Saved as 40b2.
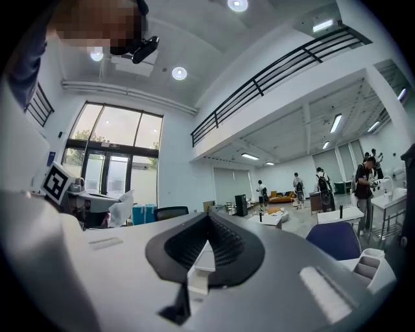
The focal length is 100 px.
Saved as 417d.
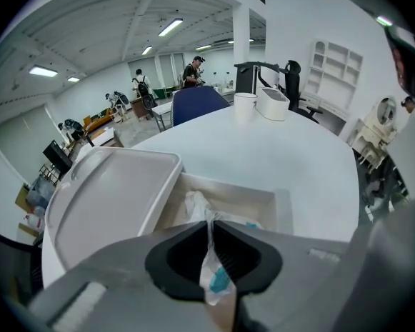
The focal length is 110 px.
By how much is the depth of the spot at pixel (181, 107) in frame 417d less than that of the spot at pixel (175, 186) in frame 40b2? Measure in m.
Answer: 2.63 metres
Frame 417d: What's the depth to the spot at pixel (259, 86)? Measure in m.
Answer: 1.35 metres
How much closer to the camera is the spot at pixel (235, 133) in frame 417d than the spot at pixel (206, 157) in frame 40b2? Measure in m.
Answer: 3.93 metres
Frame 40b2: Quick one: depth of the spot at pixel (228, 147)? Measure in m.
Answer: 3.40 metres
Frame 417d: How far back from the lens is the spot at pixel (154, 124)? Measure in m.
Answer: 2.81 metres
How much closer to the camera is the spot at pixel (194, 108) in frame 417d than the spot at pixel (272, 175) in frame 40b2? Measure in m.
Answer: 5.17 metres
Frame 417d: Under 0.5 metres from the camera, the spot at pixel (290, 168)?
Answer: Yes
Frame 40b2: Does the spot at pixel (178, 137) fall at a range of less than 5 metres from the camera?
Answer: Yes
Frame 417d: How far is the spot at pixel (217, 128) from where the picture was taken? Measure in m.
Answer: 0.35 metres
